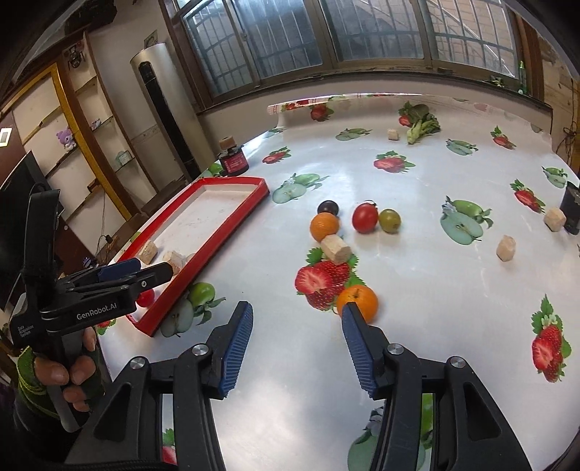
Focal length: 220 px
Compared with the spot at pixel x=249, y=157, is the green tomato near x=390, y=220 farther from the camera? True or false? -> False
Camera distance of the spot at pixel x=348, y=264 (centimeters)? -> Approx. 23.1cm
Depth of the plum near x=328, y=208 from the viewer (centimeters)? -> Approx. 27.2cm
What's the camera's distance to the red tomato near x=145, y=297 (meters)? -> Approx. 0.251m
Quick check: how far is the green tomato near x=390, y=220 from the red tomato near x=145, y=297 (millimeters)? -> Approx. 326mm
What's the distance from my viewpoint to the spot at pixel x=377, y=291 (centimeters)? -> Approx. 20.0cm
